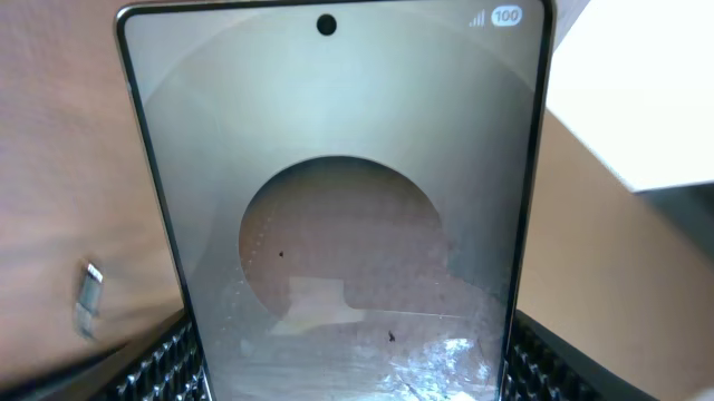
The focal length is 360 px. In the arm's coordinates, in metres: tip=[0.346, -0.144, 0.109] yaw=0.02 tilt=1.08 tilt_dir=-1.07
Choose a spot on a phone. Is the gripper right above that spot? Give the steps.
Phone: pixel (340, 115)
Where the gripper would land: (355, 328)
Gap right in the image ≈ 0.026 m (as if seen from straight overhead; perspective puts the point's pixel left of the landing spot)
Gap up in the image ≈ 0.037 m
Image right, in the arm's axes = (cos(yaw), sin(yaw)) = (cos(0.02), sin(0.02)) = (1.000, 0.020)
Image up, in the arm's axes = (-sin(yaw), cos(yaw)) = (-0.020, 1.000)
Move = gap right × image right + gap up × image up = 0.026 × (1.000, 0.020) + 0.037 × (-0.020, 1.000) = (0.025, 0.038) m
Target = tip + move = (0.346, -0.144) + (0.025, 0.038) = (0.371, -0.106) m
Length of the move = √(0.025² + 0.038²) = 0.045 m
Lined up (within 0.02 m)? 0.045 ≥ 0.02, so no
